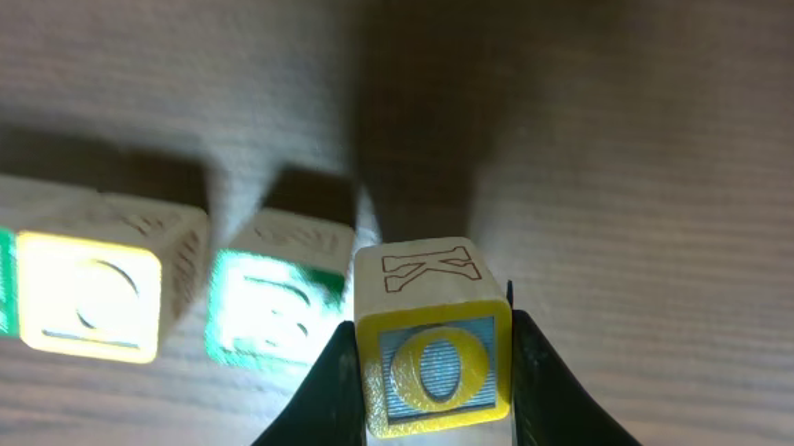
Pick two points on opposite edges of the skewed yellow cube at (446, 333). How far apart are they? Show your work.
Actual size ~ 3.0 cm
Endpoints: (359, 344), (510, 325)
Size in the image = sqrt((510 - 359)**2 + (344 - 325)**2) = 152 px
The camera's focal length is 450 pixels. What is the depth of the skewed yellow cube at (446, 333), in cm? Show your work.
Depth = focal length * actual size / size in the image = 450 * 3.0 / 152 = 8.9 cm
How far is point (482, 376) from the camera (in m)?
0.09
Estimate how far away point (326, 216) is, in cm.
13.1
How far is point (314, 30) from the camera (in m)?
0.12
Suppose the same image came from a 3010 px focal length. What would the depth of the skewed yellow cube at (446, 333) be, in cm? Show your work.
Depth = focal length * actual size / size in the image = 3010 * 3.0 / 152 = 59.4 cm
